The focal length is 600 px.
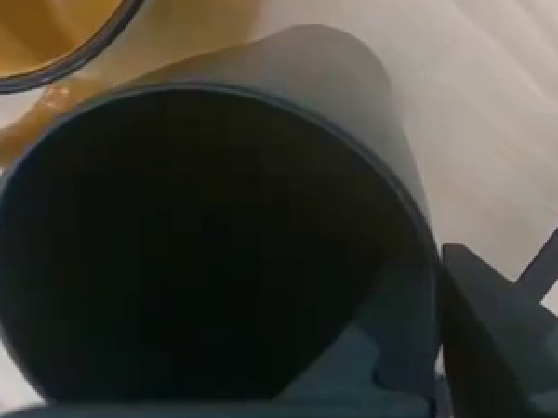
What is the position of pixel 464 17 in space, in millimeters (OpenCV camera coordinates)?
(73, -76, 227)

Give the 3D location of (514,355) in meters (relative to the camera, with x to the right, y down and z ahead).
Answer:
(0.026, 0.016, 0.065)

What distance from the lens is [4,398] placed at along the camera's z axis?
1.627ft

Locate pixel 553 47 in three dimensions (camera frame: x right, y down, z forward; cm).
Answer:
(10.5, -6.2, 21.6)

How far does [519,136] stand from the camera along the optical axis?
0.227 meters

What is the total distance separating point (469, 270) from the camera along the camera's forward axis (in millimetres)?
90

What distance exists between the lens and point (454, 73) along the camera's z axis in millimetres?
232

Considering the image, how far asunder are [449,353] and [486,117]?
0.162m

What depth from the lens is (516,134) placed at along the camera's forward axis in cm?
22.7

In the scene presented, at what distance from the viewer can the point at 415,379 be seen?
0.199ft

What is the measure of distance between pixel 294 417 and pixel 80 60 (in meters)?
0.154

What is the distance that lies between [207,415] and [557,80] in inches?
8.75

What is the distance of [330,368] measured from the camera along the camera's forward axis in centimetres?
6.4

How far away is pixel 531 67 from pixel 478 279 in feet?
0.542

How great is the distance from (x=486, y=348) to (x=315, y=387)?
0.024 m

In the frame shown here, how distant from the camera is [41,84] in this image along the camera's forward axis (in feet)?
0.568

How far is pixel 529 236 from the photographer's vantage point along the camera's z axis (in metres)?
0.233

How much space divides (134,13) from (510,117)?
0.144 metres
